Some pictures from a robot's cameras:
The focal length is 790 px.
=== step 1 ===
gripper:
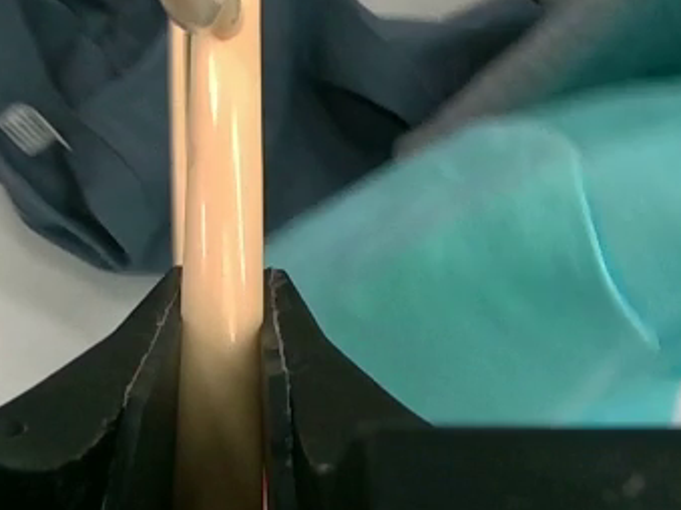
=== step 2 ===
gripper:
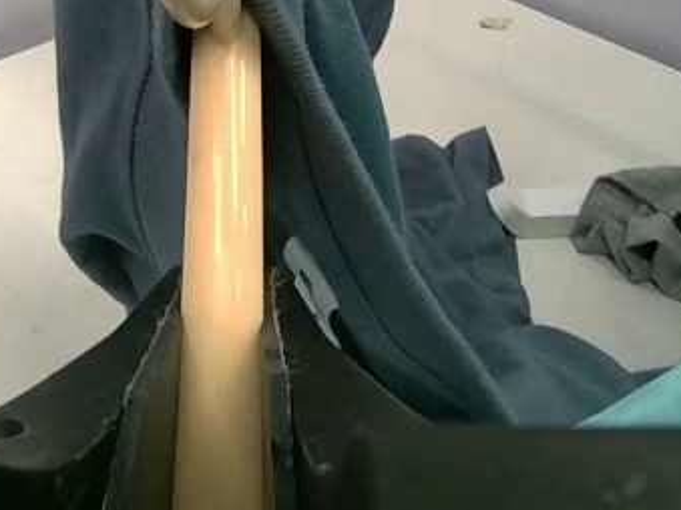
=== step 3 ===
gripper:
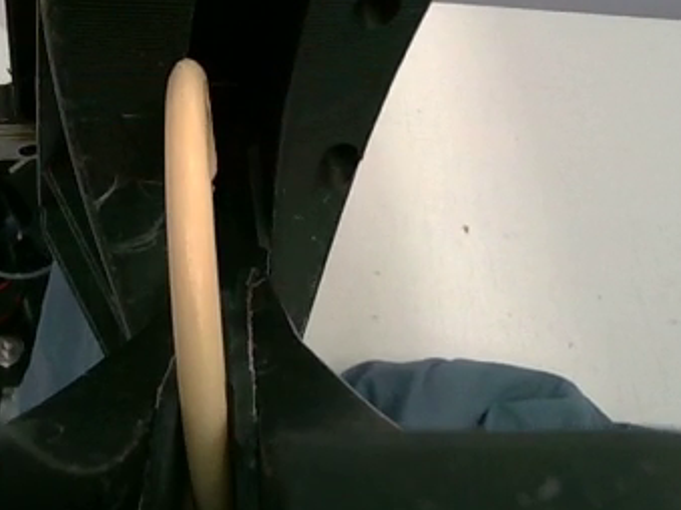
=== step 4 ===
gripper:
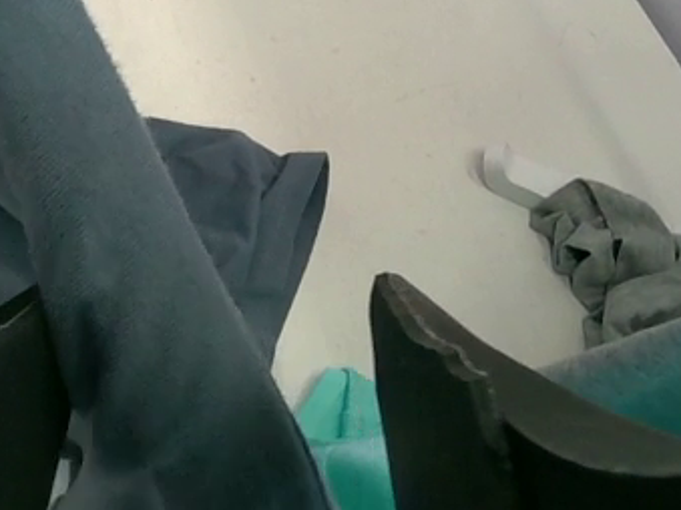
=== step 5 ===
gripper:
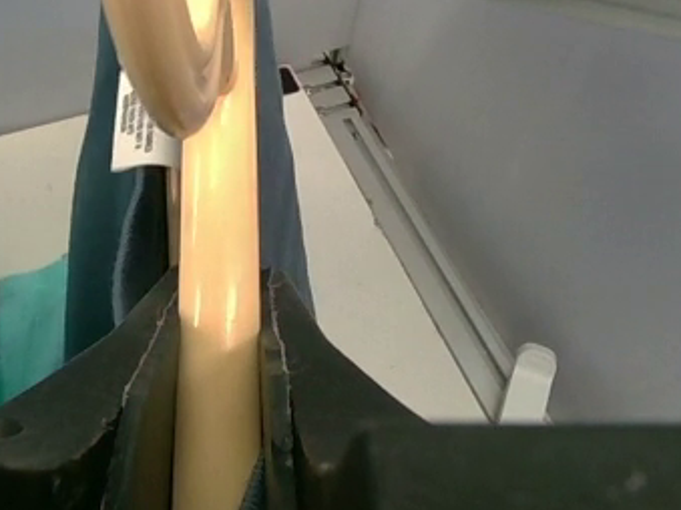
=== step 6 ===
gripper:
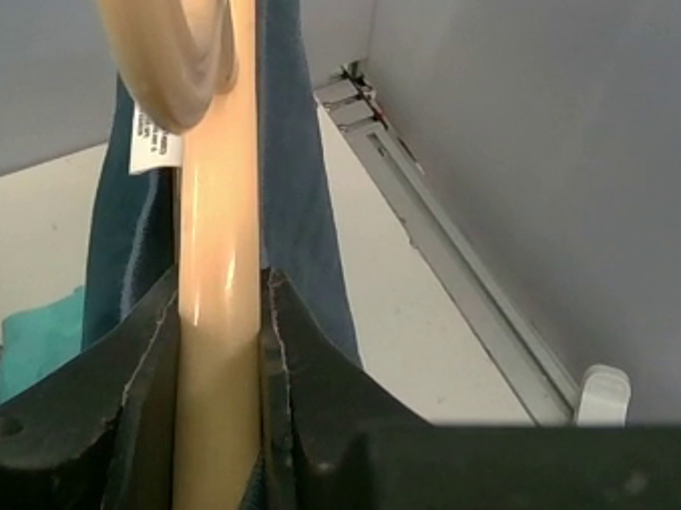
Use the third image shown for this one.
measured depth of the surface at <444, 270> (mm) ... 560
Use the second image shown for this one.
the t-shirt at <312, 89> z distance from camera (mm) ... 140
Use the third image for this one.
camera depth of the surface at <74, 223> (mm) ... 158
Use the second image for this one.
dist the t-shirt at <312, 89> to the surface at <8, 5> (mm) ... 683
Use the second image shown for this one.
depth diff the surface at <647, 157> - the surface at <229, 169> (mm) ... 500
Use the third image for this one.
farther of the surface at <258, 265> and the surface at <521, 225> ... surface at <521, 225>
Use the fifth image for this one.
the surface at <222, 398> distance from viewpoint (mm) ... 112
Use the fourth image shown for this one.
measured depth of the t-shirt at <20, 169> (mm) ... 109
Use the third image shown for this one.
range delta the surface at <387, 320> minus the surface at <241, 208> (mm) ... 376
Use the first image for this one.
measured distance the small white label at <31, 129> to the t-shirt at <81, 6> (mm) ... 84
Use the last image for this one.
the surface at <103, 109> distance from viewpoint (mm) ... 643
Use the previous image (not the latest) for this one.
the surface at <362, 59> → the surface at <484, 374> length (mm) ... 331
